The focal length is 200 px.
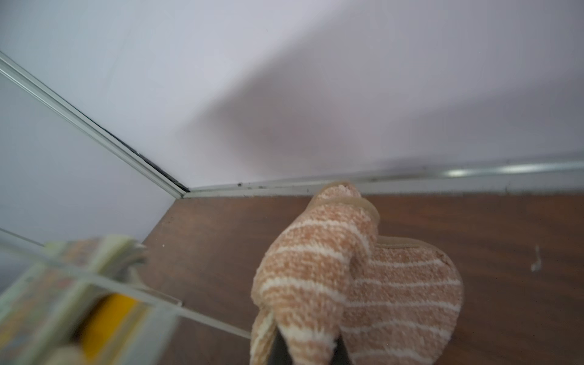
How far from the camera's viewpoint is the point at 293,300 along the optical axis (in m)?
0.06

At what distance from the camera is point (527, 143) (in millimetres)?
191

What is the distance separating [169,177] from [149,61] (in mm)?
428

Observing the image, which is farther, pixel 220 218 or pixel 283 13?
pixel 220 218

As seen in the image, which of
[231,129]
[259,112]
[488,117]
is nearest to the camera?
[488,117]

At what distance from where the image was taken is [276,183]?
412mm

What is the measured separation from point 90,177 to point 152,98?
0.37 meters

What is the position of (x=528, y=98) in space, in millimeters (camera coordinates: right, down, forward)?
(192, -64, 167)

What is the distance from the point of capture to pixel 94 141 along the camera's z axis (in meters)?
0.56

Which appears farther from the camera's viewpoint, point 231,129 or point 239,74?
point 231,129

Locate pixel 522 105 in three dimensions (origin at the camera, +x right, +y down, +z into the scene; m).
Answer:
(0.193, -0.060, 0.172)

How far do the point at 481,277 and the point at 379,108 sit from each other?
170 millimetres

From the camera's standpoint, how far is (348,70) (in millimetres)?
206

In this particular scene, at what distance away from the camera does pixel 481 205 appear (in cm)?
20.0

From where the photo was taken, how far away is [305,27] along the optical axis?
7.59 inches

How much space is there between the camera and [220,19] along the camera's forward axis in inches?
8.52

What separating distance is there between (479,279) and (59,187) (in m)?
0.83
